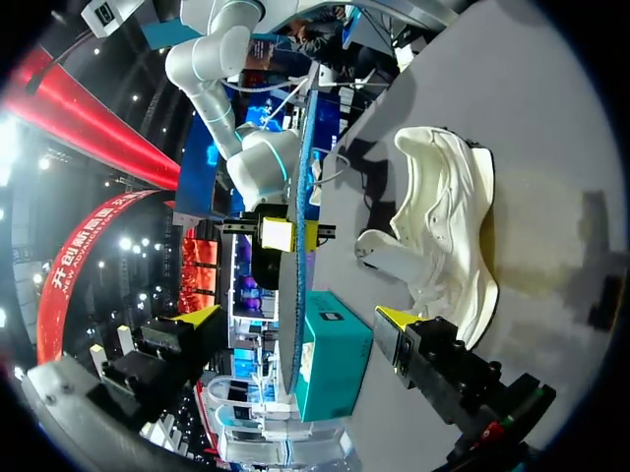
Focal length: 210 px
### What is the depth value of the point at (x=476, y=238)? Report lengths in cm.
17.4 cm

### Measure how far the point at (x=442, y=307) and the point at (x=140, y=286) are from each other. Report lengths in cm.
649.6 cm

### Find the depth of the point at (x=452, y=182). Report lengths in cm.
16.2 cm

### Estimate the depth separation of the point at (x=182, y=202) relative to the point at (x=226, y=136). Report lengths in cm.
150.2 cm

### Nearer to camera: the point at (x=364, y=197), or the point at (x=140, y=286)?
The point at (x=364, y=197)

### Where along the depth axis is the point at (x=442, y=307), counting from the camera? Report lengths in cm.
17.1 cm

### The point at (x=364, y=197) to the point at (x=182, y=202), how far? Report lengths in cm.
225.6 cm

